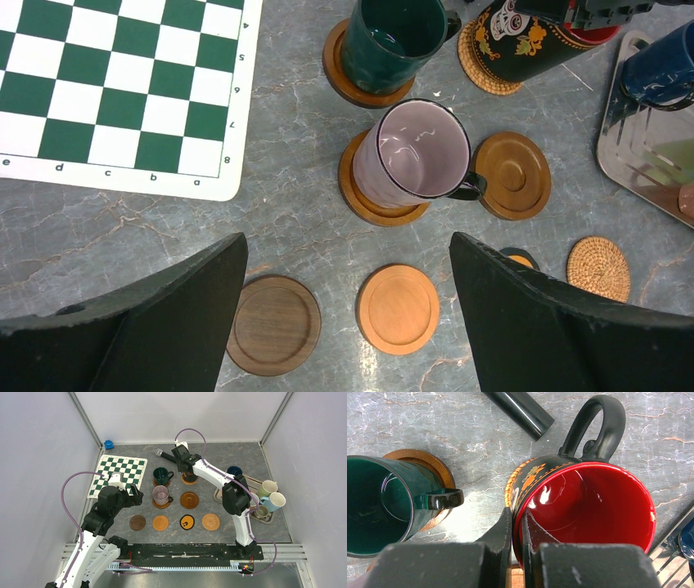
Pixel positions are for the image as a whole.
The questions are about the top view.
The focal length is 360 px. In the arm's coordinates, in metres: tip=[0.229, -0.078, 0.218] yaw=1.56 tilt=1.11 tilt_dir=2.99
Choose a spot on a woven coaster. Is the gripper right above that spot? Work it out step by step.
Woven coaster: pixel (468, 62)
Where the gripper would land: (293, 259)
Error right in the picture: about 0.209 m
Error up in the picture: about 0.243 m
Picture right, in the arm's axes = (cos(yaw), sin(yaw)) = (cos(1.56), sin(1.56)) = (0.011, 1.000)
Picture up, in the arm's axes = (-sin(yaw), cos(yaw)) = (-1.000, 0.011)
Move = error right * picture right + error up * picture up = 0.209 * (0.011, 1.000) + 0.243 * (-1.000, 0.011) = (-0.241, 0.212) m
Target = tip + move = (0.229, -0.078) + (-0.241, 0.212) = (-0.012, 0.134) m
Length of the move = sqrt((-0.241)^2 + 0.212^2) = 0.321 m
Lined up (within 0.02 m)? 0.321 >= 0.02, so no
